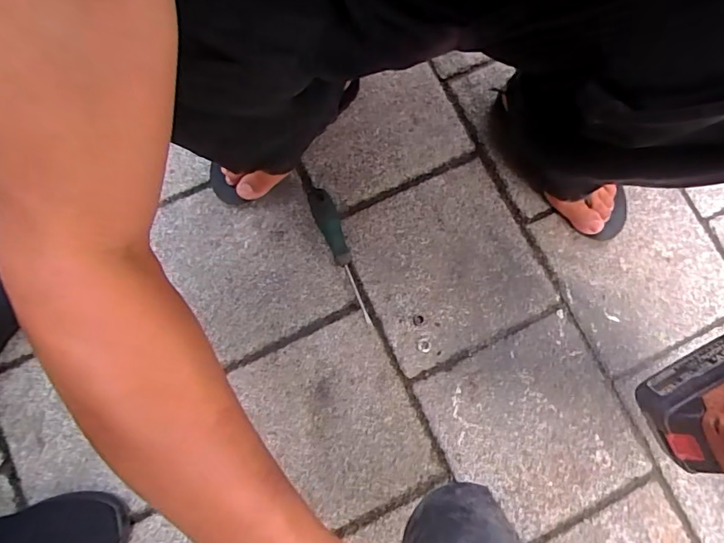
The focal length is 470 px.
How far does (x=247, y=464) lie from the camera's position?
10.79 inches

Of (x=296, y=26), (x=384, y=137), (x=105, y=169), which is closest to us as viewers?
(x=105, y=169)

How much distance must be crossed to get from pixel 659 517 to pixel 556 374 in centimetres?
22.0

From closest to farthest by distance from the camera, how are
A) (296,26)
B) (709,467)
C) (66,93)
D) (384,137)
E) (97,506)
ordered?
(66,93) → (296,26) → (709,467) → (97,506) → (384,137)

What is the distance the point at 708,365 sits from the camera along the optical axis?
39.6cm

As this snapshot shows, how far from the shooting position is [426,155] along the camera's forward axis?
2.302ft

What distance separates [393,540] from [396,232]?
0.408 meters

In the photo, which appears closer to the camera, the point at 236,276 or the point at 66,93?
the point at 66,93

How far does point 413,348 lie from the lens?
650 mm

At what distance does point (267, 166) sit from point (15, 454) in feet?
1.599

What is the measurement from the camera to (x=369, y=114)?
2.340ft

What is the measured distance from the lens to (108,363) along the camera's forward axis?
0.259 m

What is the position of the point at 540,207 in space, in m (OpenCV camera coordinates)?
(0.263, -0.093, 0.685)

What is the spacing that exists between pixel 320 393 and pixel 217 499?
0.386m

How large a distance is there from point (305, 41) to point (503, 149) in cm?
42.6

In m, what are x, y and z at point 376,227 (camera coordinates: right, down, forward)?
(0.022, -0.063, 0.682)

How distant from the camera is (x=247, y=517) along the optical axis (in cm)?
26.3

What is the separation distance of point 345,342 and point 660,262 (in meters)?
0.468

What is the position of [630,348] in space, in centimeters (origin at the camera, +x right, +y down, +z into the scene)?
(37.4, 10.7, 64.4)

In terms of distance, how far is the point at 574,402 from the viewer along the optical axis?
633 mm

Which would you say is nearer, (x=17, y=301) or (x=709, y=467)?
(x=17, y=301)

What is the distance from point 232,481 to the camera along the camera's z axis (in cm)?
26.5

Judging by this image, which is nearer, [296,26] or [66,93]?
[66,93]
